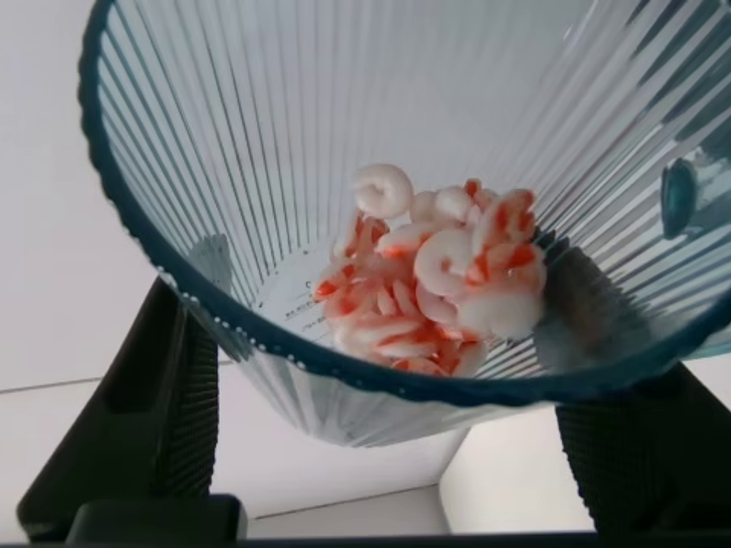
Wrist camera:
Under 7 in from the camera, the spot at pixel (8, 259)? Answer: no
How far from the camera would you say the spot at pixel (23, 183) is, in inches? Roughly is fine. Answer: The depth is 9 in.
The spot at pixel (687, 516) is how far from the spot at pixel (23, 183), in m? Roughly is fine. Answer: Approximately 0.28 m.
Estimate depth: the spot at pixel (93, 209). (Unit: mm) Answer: The camera is 254 mm from the spot at pixel (93, 209).
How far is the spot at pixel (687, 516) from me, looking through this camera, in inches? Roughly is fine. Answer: Somewhere near 3 in.
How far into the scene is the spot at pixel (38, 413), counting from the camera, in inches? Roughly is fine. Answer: Roughly 14 in from the viewpoint.
